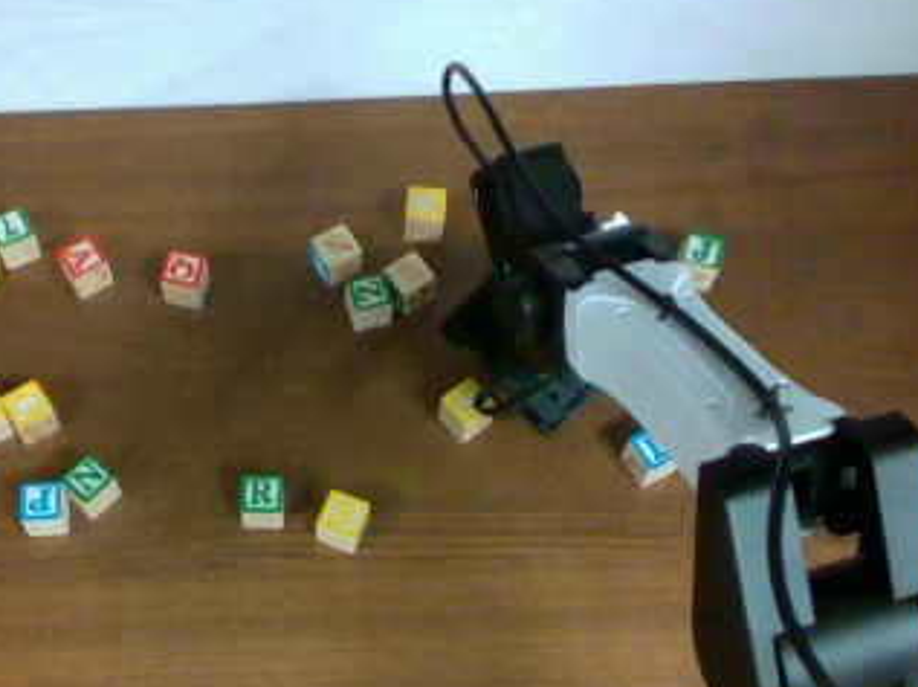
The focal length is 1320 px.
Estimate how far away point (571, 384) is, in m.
0.899
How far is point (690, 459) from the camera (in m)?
0.617
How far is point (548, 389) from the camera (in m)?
0.898
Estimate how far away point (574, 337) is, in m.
0.706
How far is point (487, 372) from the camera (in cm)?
91.1
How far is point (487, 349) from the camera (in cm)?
89.9
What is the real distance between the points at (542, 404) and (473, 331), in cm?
6.8
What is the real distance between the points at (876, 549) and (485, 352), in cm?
35.9
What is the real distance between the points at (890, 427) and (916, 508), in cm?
3.5
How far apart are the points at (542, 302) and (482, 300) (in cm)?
17.9
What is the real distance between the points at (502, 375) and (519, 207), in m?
0.147
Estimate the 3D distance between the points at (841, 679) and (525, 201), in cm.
35.0
